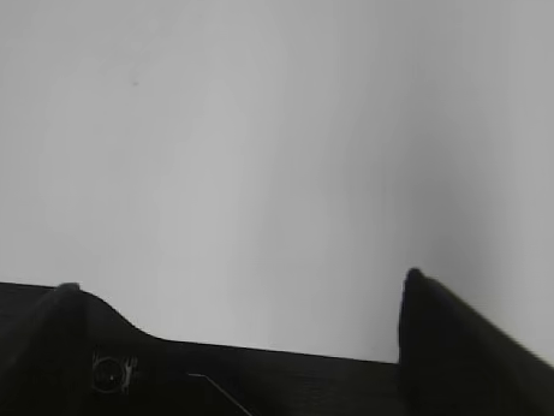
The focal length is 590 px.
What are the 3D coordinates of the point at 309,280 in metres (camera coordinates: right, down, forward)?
(0.019, 0.043, 0.353)

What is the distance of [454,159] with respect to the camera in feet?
1.181

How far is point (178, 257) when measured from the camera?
1.176 ft

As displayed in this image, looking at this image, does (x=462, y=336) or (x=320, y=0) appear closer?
(x=462, y=336)

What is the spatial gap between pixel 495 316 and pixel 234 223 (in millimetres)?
159

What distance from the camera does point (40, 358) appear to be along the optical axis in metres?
0.093

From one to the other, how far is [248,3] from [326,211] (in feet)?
0.482

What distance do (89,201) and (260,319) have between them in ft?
0.425

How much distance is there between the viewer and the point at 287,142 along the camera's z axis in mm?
367

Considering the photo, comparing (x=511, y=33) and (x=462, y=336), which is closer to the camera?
(x=462, y=336)

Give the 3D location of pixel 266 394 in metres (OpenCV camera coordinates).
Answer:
(-0.019, 0.326, 1.042)

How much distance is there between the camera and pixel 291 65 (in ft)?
1.230

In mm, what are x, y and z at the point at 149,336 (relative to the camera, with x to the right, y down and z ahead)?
(-77, 78, 358)

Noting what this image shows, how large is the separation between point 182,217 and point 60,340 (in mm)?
262

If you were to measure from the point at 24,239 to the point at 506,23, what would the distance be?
32.9 centimetres

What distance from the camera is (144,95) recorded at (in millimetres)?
377

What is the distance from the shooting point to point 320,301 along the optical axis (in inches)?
13.80

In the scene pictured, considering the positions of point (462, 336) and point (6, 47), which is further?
point (6, 47)

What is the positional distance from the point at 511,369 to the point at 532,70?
324mm

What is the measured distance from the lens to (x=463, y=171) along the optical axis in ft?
1.177

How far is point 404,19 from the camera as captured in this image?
376 mm
